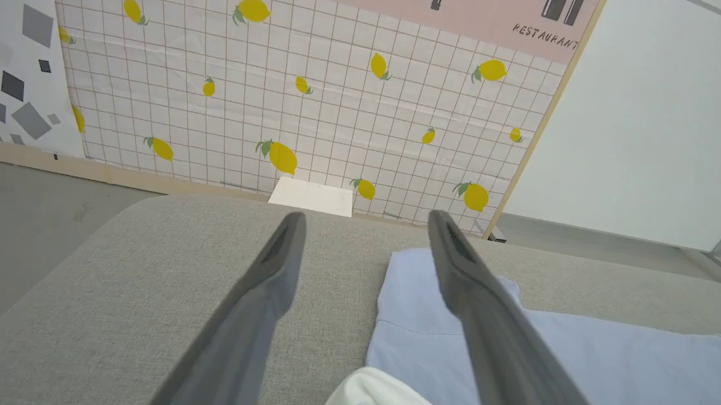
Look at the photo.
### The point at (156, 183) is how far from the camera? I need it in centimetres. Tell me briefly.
The point at (156, 183) lies at roughly 88.9cm from the camera.

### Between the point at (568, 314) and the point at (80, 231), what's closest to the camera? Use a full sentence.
Depth-wise, of the point at (568, 314) and the point at (80, 231), the nearer is the point at (568, 314).

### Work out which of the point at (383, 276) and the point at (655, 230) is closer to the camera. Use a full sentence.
Between the point at (655, 230) and the point at (383, 276), the nearer to the camera turns out to be the point at (383, 276).

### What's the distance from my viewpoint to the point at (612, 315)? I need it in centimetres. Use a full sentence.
From the viewpoint of this photo, the point at (612, 315) is 35.5cm away.

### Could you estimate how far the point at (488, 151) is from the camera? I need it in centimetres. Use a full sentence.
From where the picture was taken, the point at (488, 151) is about 85.8cm away.

